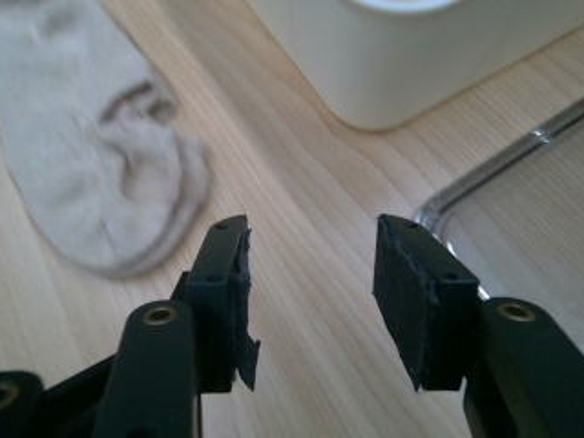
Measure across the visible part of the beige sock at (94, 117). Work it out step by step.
Physical size ≈ 9.1 cm
Opposite edges: (7, 169), (160, 79)
Size in the image = √((160 − 7)² + (169 − 79)²) = 178 px
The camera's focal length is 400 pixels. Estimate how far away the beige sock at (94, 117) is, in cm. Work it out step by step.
Depth = focal length × physical size / size in the image = 400 × 9.1 / 178 = 20.4 cm
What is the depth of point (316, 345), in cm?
15.8
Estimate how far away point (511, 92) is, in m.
0.196
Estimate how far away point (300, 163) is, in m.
0.190
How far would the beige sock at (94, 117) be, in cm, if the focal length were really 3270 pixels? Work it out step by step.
Depth = focal length × physical size / size in the image = 3270 × 9.1 / 178 = 167.2 cm
